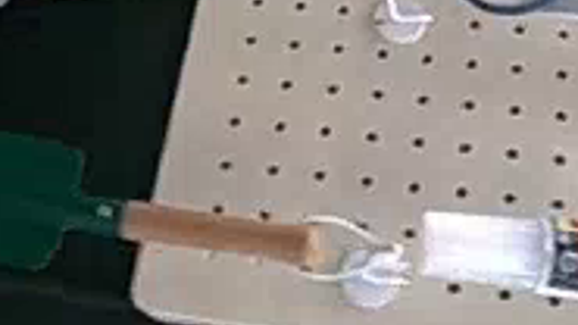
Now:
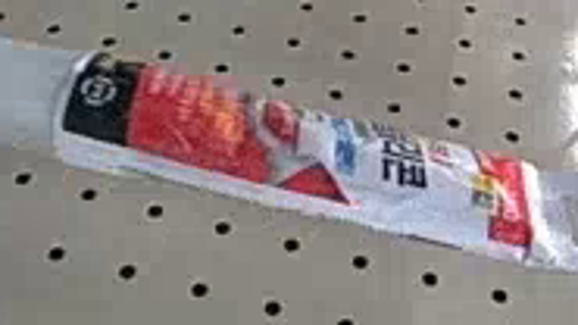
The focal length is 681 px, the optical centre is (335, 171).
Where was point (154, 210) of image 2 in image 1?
hidden
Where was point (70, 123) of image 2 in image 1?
[552, 283]
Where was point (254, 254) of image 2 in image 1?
out of view
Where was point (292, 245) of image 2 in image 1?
out of view
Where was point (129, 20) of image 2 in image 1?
[430, 75]
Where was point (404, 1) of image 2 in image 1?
out of view
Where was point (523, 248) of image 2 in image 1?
out of view
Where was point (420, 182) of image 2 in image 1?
out of view
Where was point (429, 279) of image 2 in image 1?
out of view
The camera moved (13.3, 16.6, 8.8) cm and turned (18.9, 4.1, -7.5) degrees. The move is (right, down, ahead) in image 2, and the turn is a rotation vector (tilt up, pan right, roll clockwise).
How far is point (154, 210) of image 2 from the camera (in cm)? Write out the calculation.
Same point in image 1: hidden, so can't triangulate
Estimated depth ≈ 28.1 cm
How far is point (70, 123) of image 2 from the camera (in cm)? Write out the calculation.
Same point in image 1: (552, 283)
Lens distortion: small
With the camera's turn undone = (552, 283) rotated by (-18.9, -4.1, 7.5) degrees = (489, 560)
Parallax in y = 560 − 123 = 437 px
Pixels from centre = 560 − 171 = 389 px
Depth = (focal length × move down − pixels from centre × move ahead) ÷ parallax = (681 × 16.6 − 389 × 8.8) ÷ 437 = (11304.6 − 3423.2) ÷ 437 = 7881.4 ÷ 437 = 18.0 cm
